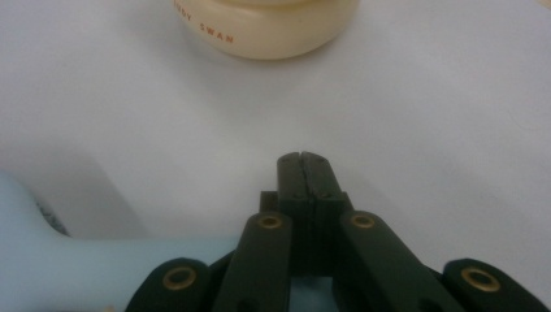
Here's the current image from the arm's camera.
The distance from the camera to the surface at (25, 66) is 5.9 in.
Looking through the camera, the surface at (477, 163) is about 5.3 in away.
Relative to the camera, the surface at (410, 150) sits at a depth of 5.4 in.
